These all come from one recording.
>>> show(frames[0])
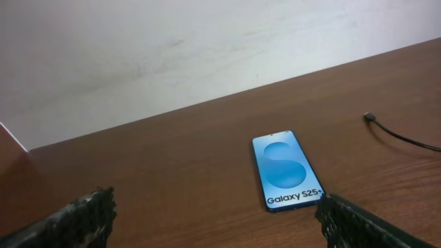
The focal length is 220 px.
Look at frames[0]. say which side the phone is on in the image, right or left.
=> right
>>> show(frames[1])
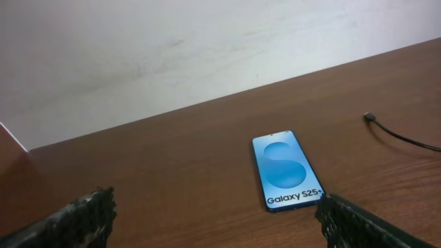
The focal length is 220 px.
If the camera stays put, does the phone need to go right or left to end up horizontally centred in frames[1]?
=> left
